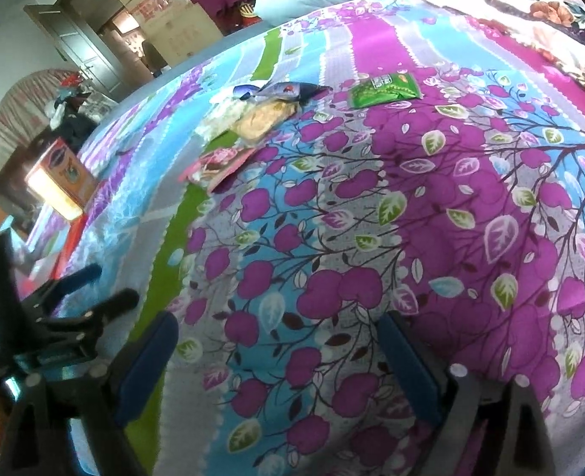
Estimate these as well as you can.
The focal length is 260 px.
Is the spot at (397,167) farther from the camera than the spot at (292,71)? Answer yes or no.

No

If you stretched a string from the spot at (123,48) straight to the spot at (397,167), how long would it be (mm)?

About 4639 mm

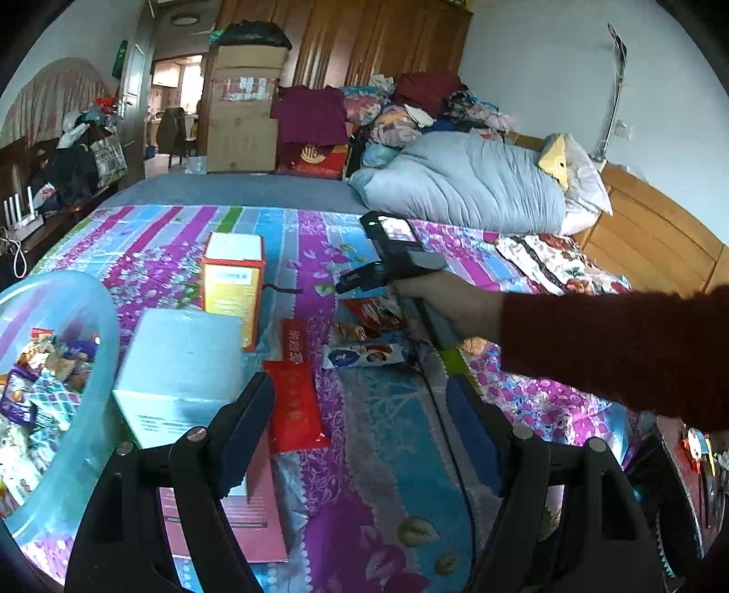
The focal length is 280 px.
Is the spot at (250,328) farther from the camera than the spot at (165,257)? Answer yes or no.

No

If you stretched a string from the spot at (165,257) straight to the spot at (524,115), how long would it be (mm)?

About 1838 mm

